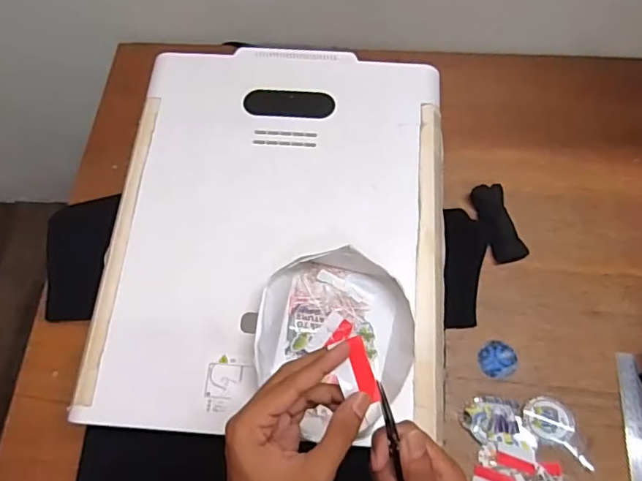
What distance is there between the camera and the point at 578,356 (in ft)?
2.402

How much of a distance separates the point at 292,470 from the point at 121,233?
41.1cm

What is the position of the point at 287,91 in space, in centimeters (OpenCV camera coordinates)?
(-4.6, -20.5, 71.1)

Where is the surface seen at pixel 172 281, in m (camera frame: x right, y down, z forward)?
(-0.175, 0.049, 0.608)

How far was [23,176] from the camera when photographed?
76.75 inches

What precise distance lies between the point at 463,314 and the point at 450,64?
0.480 metres

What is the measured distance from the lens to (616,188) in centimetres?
82.6

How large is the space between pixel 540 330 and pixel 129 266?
57.0cm

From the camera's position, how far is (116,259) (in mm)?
628

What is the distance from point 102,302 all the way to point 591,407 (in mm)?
648

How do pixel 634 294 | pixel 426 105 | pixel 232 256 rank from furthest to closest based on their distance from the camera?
pixel 634 294 → pixel 426 105 → pixel 232 256

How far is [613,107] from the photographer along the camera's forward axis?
0.875 metres

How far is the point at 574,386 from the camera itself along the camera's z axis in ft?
2.350

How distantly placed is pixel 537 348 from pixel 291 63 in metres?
0.533

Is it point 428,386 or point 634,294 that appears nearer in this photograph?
point 428,386

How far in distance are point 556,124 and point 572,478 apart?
1.850 feet

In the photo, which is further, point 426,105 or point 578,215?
point 578,215

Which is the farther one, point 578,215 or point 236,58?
point 578,215

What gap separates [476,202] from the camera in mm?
812

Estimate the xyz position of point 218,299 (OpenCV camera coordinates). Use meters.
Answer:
(-0.119, 0.068, 0.601)

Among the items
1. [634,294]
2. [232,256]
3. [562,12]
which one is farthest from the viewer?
[562,12]

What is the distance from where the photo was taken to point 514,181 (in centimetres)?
84.7

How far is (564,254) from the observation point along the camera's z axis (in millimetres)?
788
